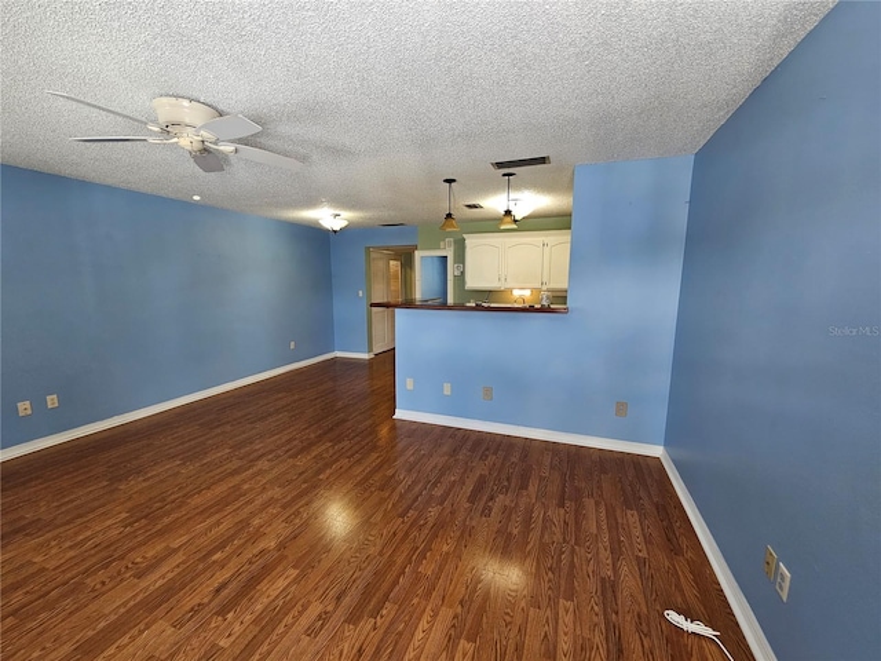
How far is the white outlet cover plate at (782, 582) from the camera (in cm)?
128.6
